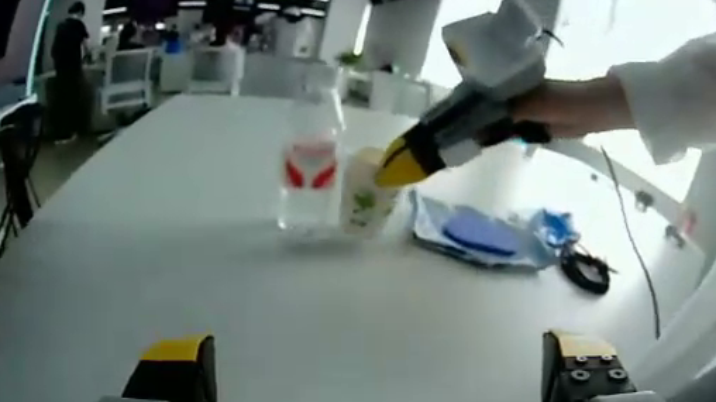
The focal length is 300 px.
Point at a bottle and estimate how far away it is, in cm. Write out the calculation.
Position in the image: (317, 117)
Opposite edges: (284, 147), (337, 153)
Span in the image = √((337 − 284)² + (153 − 147)²) = 53 px
Actual span ≈ 4.8 cm
Distance from the camera = focal length × actual span / span in the image = 300 × 4.8 / 53 = 27.2 cm
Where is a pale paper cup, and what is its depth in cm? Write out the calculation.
Position in the image: (367, 205)
Opposite edges: (367, 236), (373, 148)
Span in the image = √((373 − 367)² + (236 − 148)²) = 88 px
Actual span ≈ 9.2 cm
Distance from the camera = focal length × actual span / span in the image = 300 × 9.2 / 88 = 31.4 cm
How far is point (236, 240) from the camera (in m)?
0.281
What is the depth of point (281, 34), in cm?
226.3
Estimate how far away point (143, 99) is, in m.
1.944
